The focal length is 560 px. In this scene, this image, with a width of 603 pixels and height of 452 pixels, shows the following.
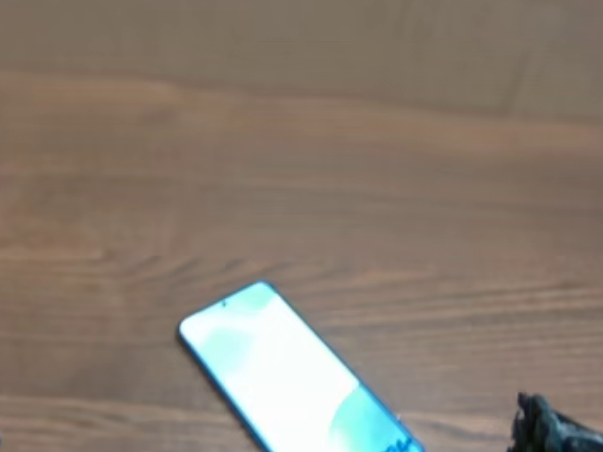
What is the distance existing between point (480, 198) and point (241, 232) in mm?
229

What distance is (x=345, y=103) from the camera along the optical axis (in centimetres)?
61.2

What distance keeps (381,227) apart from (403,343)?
0.382ft

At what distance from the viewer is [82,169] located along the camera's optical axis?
1.518 ft

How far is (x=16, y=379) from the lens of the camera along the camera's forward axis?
1.035ft

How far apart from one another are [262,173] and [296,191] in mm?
37

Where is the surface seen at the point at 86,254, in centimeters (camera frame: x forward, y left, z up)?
(39.5, 15.8, -2.1)

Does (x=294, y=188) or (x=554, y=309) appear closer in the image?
(x=554, y=309)

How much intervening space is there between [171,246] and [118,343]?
0.09 meters

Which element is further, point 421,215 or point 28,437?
point 421,215

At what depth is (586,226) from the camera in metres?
0.52

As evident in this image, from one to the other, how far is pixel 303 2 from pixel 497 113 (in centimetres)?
25.6

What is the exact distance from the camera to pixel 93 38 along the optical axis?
1.806 feet

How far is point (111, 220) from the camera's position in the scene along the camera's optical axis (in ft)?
1.39

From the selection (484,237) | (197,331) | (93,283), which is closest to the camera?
(197,331)

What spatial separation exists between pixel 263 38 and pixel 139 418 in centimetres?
40.0

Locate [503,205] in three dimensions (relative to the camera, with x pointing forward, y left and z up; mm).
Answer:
(519, -181, 18)

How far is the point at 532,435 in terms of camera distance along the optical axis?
92mm

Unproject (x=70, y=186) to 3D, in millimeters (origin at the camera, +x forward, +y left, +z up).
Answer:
(446, 191, 33)

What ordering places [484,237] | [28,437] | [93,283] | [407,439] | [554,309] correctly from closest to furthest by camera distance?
[28,437] → [407,439] → [93,283] → [554,309] → [484,237]

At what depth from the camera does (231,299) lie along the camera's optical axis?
1.234ft

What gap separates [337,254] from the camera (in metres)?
0.44

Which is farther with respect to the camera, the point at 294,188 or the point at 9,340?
the point at 294,188
